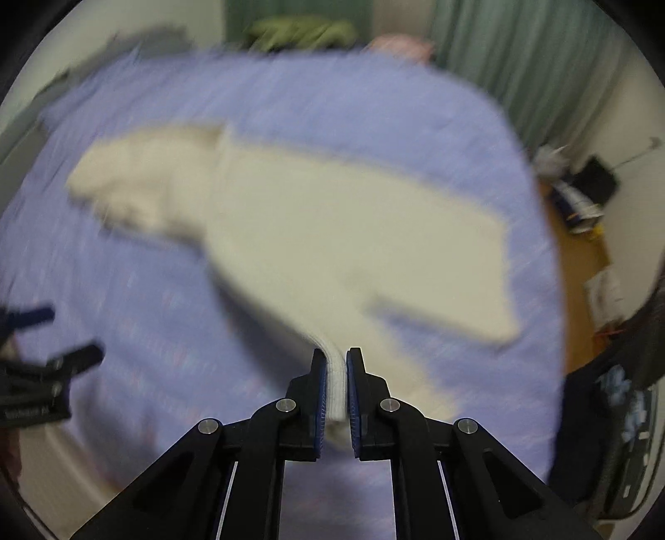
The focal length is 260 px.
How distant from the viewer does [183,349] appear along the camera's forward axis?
236 millimetres

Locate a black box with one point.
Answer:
[594,178]

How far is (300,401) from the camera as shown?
87mm

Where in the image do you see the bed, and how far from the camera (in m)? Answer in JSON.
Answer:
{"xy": [375, 95], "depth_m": 0.568}

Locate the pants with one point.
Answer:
(336, 390)

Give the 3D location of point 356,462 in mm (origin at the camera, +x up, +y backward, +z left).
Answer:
(-170, -201, -19)

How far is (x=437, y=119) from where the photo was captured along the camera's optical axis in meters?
0.547

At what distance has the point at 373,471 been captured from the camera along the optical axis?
0.197 metres

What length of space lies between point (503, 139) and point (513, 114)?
5.017ft

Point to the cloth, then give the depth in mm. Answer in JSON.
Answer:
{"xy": [316, 215], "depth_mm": 332}

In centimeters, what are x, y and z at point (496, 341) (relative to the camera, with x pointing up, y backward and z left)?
(-7.3, -27.9, -20.6)

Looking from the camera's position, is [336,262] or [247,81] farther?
[247,81]

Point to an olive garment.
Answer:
(304, 33)

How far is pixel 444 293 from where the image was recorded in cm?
29.7

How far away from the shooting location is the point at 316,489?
0.185m

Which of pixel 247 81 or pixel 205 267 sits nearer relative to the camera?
pixel 205 267

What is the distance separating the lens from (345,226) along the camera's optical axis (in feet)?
1.077

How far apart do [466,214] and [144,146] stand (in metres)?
0.664

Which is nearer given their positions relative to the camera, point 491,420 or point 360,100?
point 491,420

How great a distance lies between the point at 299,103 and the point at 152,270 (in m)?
0.490

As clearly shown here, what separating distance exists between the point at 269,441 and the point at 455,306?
0.281m

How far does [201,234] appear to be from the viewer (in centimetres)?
30.2
